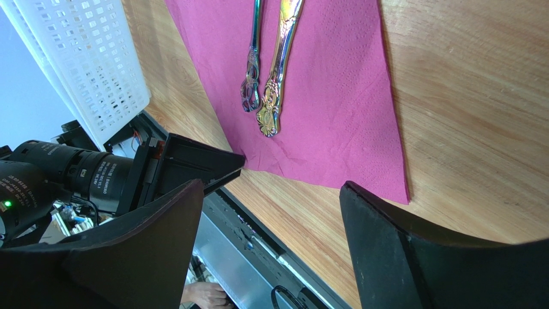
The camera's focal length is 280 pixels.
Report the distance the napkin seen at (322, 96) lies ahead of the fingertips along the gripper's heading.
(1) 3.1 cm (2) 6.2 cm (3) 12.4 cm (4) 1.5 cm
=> (2)
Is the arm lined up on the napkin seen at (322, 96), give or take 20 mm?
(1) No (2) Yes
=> (1)
